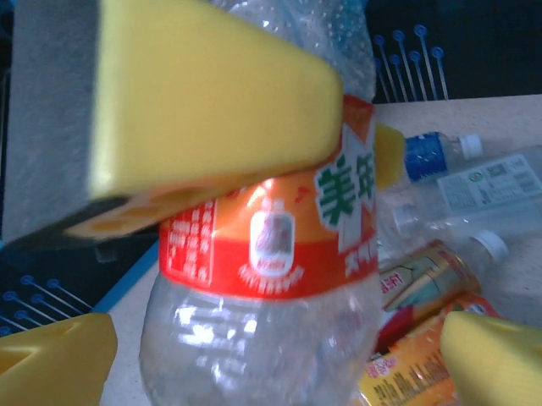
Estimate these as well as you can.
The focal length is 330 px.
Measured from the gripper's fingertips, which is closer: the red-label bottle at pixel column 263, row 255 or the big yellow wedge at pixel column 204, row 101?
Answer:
The red-label bottle.
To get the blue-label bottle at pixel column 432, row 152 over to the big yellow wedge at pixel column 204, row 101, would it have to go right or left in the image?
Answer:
Left.
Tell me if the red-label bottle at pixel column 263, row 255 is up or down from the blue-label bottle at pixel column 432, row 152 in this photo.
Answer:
Down.
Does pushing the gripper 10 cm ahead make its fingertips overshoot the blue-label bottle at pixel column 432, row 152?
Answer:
No.
